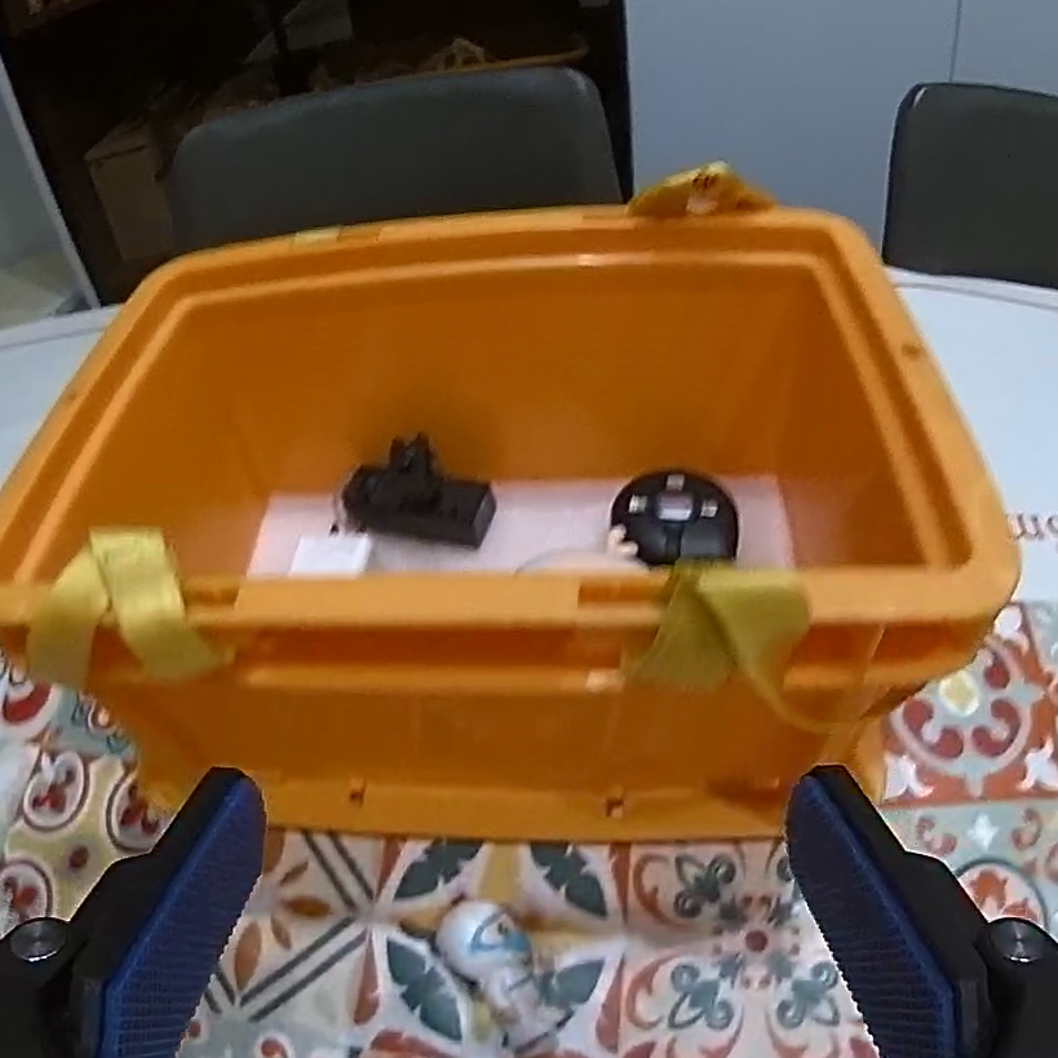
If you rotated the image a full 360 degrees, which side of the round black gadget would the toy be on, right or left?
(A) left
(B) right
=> A
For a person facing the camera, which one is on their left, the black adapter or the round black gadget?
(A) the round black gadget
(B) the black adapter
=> A
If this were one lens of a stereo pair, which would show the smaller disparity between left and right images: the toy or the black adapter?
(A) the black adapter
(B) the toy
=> A
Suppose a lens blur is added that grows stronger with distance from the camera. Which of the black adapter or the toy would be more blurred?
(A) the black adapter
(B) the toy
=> A
